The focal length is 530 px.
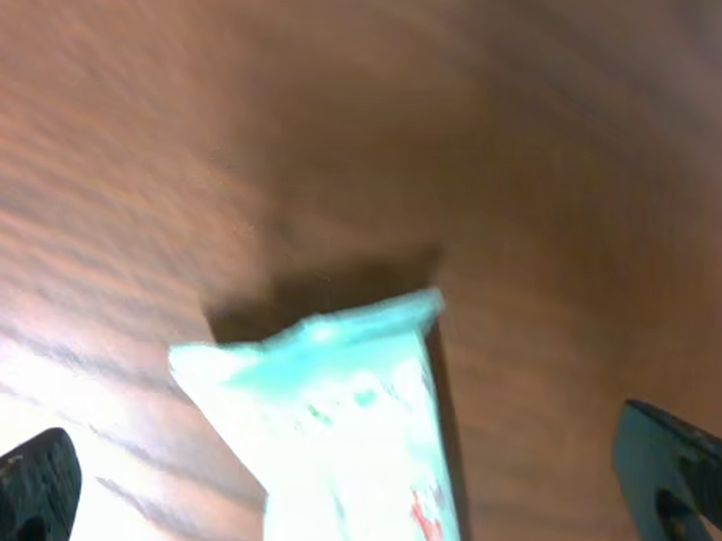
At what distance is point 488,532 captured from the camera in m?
0.209

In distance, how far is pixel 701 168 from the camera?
21.2 cm

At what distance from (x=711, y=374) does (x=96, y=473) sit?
23.9 centimetres

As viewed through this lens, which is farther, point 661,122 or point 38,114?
point 661,122

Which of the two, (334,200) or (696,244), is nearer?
(334,200)

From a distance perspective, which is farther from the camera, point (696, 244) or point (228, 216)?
point (696, 244)

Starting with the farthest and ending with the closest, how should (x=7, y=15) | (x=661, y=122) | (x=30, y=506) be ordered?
(x=661, y=122) → (x=7, y=15) → (x=30, y=506)

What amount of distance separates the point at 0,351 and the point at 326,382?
0.106 metres

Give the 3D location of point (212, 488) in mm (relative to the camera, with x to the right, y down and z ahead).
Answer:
(-53, 77, 183)

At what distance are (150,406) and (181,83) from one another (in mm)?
108

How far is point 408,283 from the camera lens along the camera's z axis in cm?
19.1

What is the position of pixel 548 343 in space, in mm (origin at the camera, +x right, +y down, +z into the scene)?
(71, 28, 205)

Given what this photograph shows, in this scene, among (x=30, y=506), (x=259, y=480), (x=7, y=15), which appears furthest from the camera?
(x=259, y=480)

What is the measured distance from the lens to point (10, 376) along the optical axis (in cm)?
16.4

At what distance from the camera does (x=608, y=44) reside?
198 mm

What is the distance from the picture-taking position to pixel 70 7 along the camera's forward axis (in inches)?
6.18

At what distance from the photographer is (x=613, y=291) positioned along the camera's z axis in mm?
209

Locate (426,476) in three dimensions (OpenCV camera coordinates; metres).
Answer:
(0.022, 0.072, 0.185)

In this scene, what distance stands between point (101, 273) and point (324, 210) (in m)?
0.077

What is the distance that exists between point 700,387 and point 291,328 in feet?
0.555

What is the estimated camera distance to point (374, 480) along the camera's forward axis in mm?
178

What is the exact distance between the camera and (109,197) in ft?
0.543

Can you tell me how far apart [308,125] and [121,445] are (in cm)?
12.6
